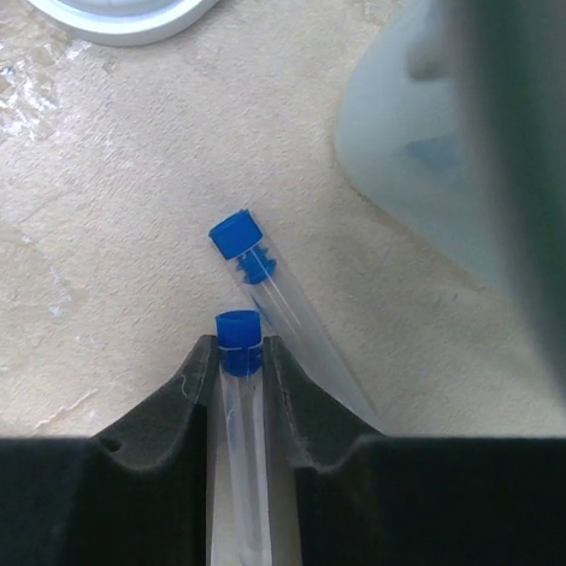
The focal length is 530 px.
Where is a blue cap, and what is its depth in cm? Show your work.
Position in the image: (239, 324)
Endpoints: (237, 310), (242, 376)
Size in the image = sqrt((242 - 237)^2 + (376 - 310)^2) = 66 px
True size: about 1.9 cm
Depth = focal length * true size / size in the image = 530 * 1.9 / 66 = 15.3 cm
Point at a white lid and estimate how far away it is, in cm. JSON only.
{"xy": [115, 17], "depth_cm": 13.0}
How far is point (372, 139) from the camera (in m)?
0.140
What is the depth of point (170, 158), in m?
0.146
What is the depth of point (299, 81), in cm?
14.4
